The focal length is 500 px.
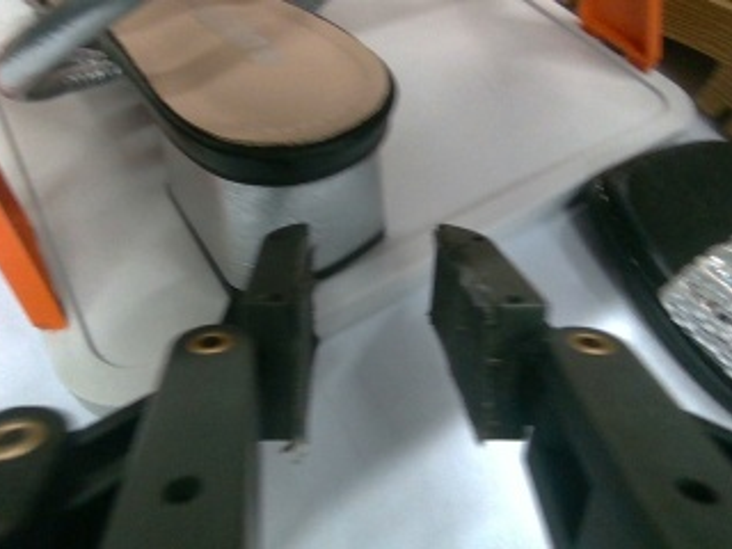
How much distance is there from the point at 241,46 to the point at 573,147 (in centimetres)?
12.3

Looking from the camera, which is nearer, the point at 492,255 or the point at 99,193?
the point at 492,255

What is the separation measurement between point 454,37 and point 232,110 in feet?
0.488

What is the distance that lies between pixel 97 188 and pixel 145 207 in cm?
1.8

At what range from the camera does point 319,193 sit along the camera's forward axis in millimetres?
113

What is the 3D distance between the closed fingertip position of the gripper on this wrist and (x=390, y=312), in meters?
0.036

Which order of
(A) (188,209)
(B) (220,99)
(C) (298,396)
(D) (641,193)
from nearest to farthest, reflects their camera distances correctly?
(C) (298,396) → (B) (220,99) → (A) (188,209) → (D) (641,193)

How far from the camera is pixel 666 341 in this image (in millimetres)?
149

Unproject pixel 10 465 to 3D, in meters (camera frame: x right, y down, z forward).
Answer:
(-0.040, 0.022, 0.054)

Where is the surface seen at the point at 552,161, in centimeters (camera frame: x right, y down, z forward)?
(6.5, -4.0, 17.6)

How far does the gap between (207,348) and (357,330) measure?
7.1 cm

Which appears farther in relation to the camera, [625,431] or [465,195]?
[465,195]

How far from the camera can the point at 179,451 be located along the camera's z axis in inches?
2.18

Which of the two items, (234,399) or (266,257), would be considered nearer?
(234,399)

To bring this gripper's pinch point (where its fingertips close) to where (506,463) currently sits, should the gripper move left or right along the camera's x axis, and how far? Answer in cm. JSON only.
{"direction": "right", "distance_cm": 3.1}

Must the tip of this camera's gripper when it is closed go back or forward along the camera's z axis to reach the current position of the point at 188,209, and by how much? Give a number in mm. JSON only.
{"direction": "forward", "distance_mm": 26}

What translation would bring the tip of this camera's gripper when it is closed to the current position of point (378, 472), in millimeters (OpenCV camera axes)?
(-1, 46, 9)

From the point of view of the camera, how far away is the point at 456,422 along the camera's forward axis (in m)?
0.131

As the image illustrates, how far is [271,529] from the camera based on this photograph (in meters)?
0.111

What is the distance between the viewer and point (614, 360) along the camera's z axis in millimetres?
72

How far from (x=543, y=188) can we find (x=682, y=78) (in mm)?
117

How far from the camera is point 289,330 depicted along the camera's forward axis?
78mm

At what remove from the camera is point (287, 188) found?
0.352 ft

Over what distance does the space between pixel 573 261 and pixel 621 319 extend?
2.3 cm

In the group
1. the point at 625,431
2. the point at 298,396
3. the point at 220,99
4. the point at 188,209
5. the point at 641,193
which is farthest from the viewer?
the point at 641,193

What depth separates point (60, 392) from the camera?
0.400ft

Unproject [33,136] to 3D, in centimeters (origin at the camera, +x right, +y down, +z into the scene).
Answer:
(-11.2, -4.7, 16.1)
